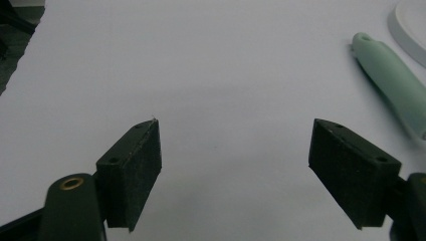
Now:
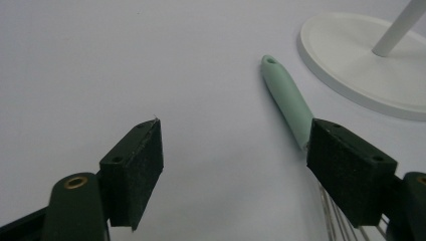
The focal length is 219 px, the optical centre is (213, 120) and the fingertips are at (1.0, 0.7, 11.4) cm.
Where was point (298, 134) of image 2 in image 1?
[411, 117]
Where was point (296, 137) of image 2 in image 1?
[403, 121]
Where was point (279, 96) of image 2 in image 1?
[382, 76]
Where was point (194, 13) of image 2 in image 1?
out of view
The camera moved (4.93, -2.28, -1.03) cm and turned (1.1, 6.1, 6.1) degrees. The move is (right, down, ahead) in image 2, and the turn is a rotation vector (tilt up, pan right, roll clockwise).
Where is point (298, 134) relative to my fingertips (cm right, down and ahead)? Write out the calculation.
Same point in image 1: (411, 117)
Lens distortion: small
Without the rotation = (411, 117) rotated by (-1.1, -6.1, -6.1) degrees = (371, 103)
Shift in x = 371 − 298 = 73 px
Pixels from centre = 371 − 213 = 158 px
Depth = (focal length × move right − pixels from centre × move ahead) / shift = (219 × 4.93 − 158 × (-1.03)) / 73 = (1079.67 − (-162.74)) / 73 = 1242.41 / 73 = 17.0 cm
Right of the camera = (x − centre x) × depth / focal length = (298 − 213) × 17.0 / 219 = 6.6 cm
Down from the camera = (y − centre y) × depth / focal length = (134 − 120) × 17.0 / 219 = 1.1 cm
From the fingertips = (right, down, depth) − fingertips = (6.6, 1.1, 17.0) − (1.0, 0.7, 11.4) = (5.6, 0.4, 5.6) cm
Would the fingertips close on that exact spot? no
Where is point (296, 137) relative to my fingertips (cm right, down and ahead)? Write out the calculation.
Same point in image 1: (403, 121)
Lens distortion: small
Without the rotation = (403, 121) rotated by (-1.1, -6.1, -6.1) degrees = (365, 108)
Shift in x = 365 − 296 = 69 px
Pixels from centre = 365 − 213 = 152 px
Depth = (focal length × move right − pixels from centre × move ahead) / shift = (219 × 4.93 − 152 × (-1.03)) / 69 = (1079.67 − (-156.56)) / 69 = 1236.23 / 69 = 17.9 cm
Right of the camera = (x − centre x) × depth / focal length = (296 − 213) × 17.9 / 219 = 6.8 cm
Down from the camera = (y − centre y) × depth / focal length = (137 − 120) × 17.9 / 219 = 1.4 cm
From the fingertips = (right, down, depth) − fingertips = (6.8, 1.4, 17.9) − (1.0, 0.7, 11.4) = (5.8, 0.7, 6.5) cm
Would the fingertips close on that exact spot? no
